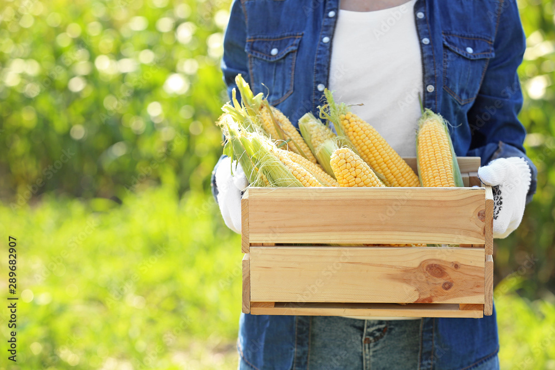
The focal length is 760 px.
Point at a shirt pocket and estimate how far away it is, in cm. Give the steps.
Pixel: (273, 65)
Opposite edges: (271, 104), (275, 36)
Apparent span = √((275 - 271)² + (104 - 36)²) = 68 px
True span ≈ 12.6 cm
Distance from the camera = focal length × true span / apparent span = 760 × 12.6 / 68 = 140.8 cm
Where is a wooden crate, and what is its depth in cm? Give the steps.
Pixel: (361, 265)
Opposite edges: (243, 252), (492, 246)
Apparent span = √((492 - 243)² + (252 - 246)²) = 249 px
True span ≈ 36.8 cm
Distance from the camera = focal length × true span / apparent span = 760 × 36.8 / 249 = 112.3 cm
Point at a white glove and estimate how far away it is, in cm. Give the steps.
Pixel: (506, 192)
Opposite edges: (505, 237), (506, 158)
Apparent span = √((506 - 505)² + (237 - 158)²) = 79 px
True span ≈ 12.5 cm
Distance from the camera = focal length × true span / apparent span = 760 × 12.5 / 79 = 120.3 cm
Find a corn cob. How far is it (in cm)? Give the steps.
Pixel: (369, 145)
Opposite edges: (325, 94), (417, 185)
Apparent span = √((417 - 325)² + (185 - 94)²) = 129 px
True span ≈ 21.4 cm
Distance from the camera = focal length × true span / apparent span = 760 × 21.4 / 129 = 126.1 cm
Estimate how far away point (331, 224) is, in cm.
111.9
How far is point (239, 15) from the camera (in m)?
1.42
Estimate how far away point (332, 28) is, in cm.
136.9
